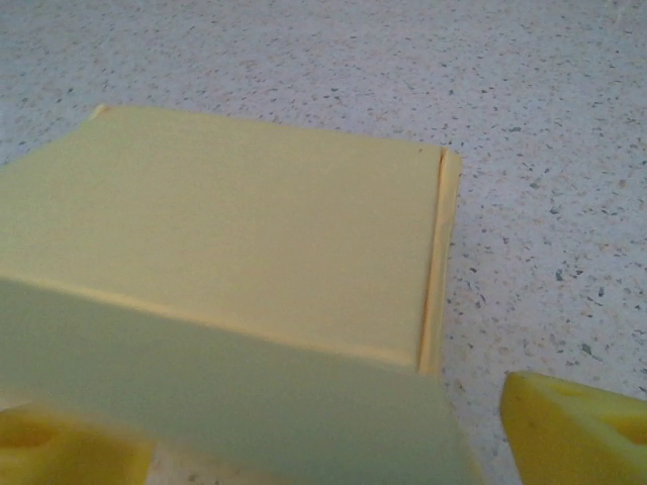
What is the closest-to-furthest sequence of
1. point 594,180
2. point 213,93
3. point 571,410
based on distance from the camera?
1. point 571,410
2. point 594,180
3. point 213,93

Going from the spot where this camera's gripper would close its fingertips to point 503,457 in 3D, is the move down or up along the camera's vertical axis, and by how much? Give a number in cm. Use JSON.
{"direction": "down", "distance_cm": 3.2}

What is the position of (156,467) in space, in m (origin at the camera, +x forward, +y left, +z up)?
(0.123, 0.053, -0.070)

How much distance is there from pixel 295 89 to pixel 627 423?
23.2cm

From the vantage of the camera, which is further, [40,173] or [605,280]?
[605,280]

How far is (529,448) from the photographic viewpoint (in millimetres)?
83

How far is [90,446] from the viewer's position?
6.8cm

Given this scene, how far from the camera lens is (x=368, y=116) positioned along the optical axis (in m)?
0.230

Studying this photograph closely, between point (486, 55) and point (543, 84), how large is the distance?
45 millimetres

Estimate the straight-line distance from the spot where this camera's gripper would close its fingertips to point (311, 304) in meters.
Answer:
0.022

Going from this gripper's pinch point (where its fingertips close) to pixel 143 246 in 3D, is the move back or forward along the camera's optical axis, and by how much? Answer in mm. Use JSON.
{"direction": "forward", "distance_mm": 20}

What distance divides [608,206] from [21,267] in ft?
0.754

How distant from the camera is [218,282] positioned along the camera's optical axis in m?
0.104

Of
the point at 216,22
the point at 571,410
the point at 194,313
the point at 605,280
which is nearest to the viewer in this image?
the point at 571,410

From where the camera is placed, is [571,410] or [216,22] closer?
[571,410]

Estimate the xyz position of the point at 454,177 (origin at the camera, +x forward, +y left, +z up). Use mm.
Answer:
(139, -46, 24)

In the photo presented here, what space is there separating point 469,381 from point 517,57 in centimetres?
23.3

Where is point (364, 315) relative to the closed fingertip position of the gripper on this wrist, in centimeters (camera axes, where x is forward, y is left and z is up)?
(0.9, -0.9, 1.7)

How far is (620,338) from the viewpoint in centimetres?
14.6

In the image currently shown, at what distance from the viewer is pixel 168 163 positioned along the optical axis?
0.143 m

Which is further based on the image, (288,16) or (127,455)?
(288,16)

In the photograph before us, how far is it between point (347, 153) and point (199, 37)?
0.214 metres

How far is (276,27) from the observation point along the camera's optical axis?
29.9 cm

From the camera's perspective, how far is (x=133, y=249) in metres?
0.112

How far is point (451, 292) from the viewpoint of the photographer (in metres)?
0.159

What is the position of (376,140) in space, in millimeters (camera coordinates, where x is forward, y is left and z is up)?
(152, -20, 41)

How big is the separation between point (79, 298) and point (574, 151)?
0.233 m
